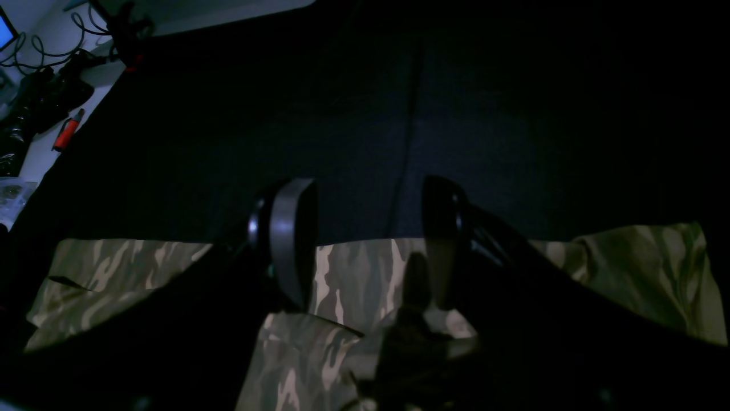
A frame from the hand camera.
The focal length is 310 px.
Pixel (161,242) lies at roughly 37.0 cm from the camera.
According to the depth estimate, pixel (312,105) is 42.8 cm from the camera.
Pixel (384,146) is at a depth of 35.9 cm.
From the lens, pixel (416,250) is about 26.6 cm away.
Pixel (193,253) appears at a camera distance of 35.2 cm.
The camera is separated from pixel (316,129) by 40.3 cm.
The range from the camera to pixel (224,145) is 43.9 cm.
